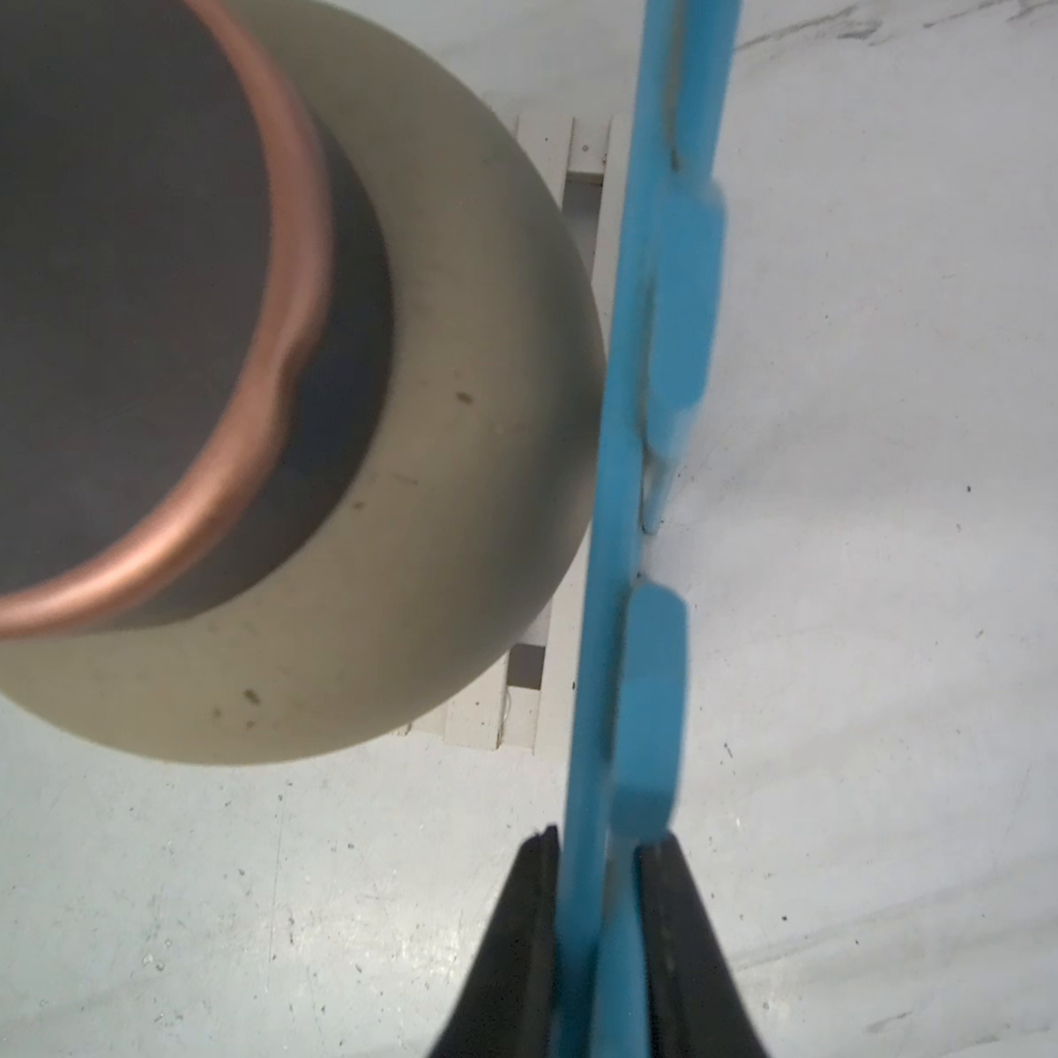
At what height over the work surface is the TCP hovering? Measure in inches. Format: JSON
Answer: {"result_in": 4.8}
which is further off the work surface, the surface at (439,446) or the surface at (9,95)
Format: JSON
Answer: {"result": "surface at (9,95)"}
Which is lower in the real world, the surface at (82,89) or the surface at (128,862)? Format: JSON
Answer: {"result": "surface at (128,862)"}
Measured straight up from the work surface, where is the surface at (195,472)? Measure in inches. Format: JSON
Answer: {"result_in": 6.3}
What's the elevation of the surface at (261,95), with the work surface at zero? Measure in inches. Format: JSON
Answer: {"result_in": 6.4}
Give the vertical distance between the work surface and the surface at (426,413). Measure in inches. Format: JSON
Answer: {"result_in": 5.4}
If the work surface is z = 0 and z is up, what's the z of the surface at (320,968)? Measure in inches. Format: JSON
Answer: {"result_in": 0.0}
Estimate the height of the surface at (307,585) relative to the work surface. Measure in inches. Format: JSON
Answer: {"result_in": 5.4}
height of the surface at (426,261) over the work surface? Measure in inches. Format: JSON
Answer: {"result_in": 5.4}
